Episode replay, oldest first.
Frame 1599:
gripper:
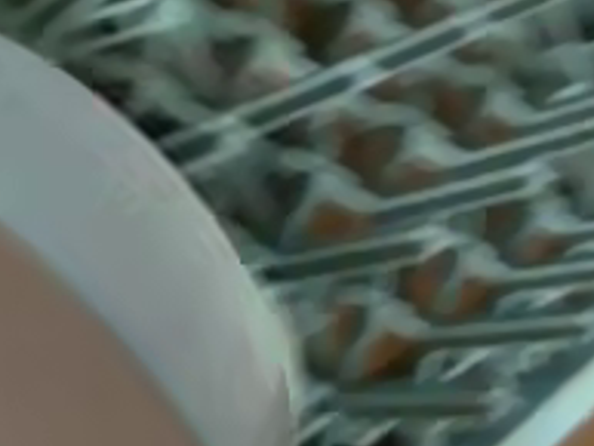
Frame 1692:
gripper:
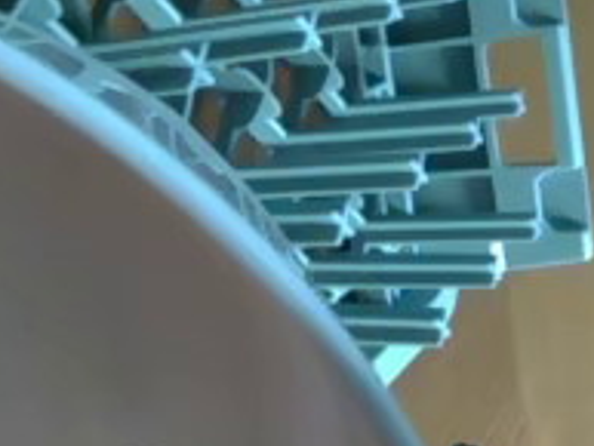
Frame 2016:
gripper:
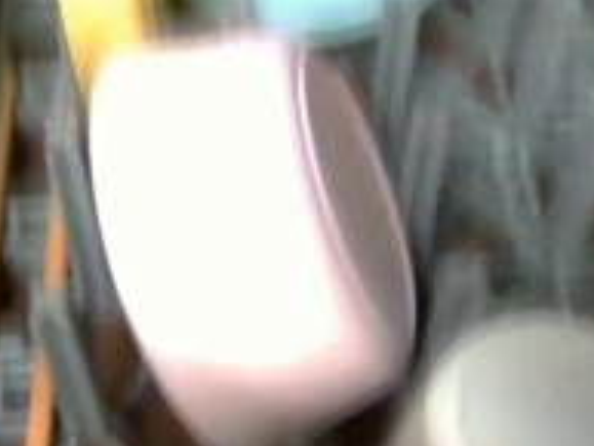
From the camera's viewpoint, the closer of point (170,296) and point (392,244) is point (170,296).
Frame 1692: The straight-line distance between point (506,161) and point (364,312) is 4 inches.
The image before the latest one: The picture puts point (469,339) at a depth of 24 inches.
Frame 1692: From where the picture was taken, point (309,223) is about 16 inches away.
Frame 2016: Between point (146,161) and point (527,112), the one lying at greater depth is point (527,112).
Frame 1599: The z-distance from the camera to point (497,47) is 17 inches.
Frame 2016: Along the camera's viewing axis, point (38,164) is 15 inches out.
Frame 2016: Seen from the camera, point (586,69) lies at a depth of 15 inches.
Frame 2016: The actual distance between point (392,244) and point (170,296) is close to 3 inches.
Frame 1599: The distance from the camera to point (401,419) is 14 inches.
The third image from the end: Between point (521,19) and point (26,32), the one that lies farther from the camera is point (521,19).
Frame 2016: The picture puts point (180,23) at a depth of 15 inches.
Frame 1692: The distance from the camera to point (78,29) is 12 inches.
